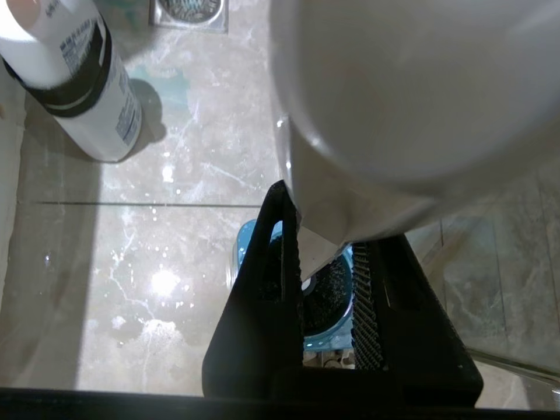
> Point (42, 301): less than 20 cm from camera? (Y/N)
N
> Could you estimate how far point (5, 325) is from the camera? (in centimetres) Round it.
40 cm from the camera.
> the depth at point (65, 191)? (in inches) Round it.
The camera is 17 in from point (65, 191).
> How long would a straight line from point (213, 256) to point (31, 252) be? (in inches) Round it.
Best guess: 8 in.
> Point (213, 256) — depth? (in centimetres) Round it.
About 45 cm.
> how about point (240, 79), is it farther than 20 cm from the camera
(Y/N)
Y
